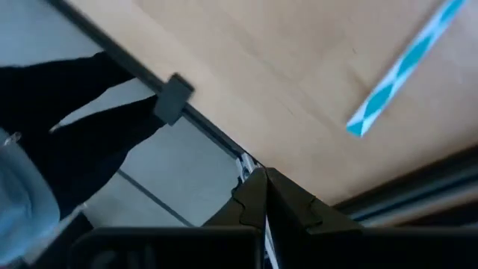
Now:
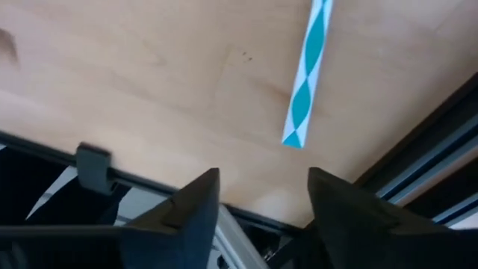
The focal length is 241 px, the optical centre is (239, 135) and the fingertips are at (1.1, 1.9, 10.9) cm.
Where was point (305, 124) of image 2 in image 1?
[373, 117]
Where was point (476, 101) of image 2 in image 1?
out of view
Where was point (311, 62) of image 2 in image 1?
[405, 69]
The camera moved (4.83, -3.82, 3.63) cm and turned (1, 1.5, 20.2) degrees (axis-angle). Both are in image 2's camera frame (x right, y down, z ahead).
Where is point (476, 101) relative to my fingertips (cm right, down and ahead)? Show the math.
Match in image 1: out of view, so can't triangulate
Depth ~ 13.3 cm
Right of the camera = (x - centre x) * depth / focal length = (476 - 239) * 13.3 / 241 = 13.1 cm
Down from the camera = (y - centre y) * depth / focal length = (101 - 135) * 13.3 / 241 = -1.9 cm
From the fingertips = (right, down, depth) - fingertips = (13.1, -1.9, 13.3) - (1.1, 1.9, 10.9) = (12.0, -3.8, 2.4) cm
Between the fingers? no
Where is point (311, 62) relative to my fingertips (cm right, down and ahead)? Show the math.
Match in image 1: (405, 69)
Lens distortion: small
With the camera's turn undone = (405, 69) rotated by (-1, -1.5, -20.2) degrees = (364, 24)
Parallax in x = 364 - 311 = 53 px
Pixels from centre = 364 - 239 = 125 px
Depth = (focal length * move right - pixels from centre * move ahead) / parallax = (241 * 4.83 - 125 * 3.63) / 53 = (1164.03 - 453.75) / 53 = 710.28 / 53 = 13.4 cm
Right of the camera = (x - centre x) * depth / focal length = (311 - 239) * 13.4 / 241 = 4.0 cm
Down from the camera = (y - centre y) * depth / focal length = (62 - 135) * 13.4 / 241 = -4.1 cm
From the fingertips = (right, down, depth) - fingertips = (4.0, -4.1, 13.4) - (1.1, 1.9, 10.9) = (2.9, -6.0, 2.5) cm
Between the fingers? no
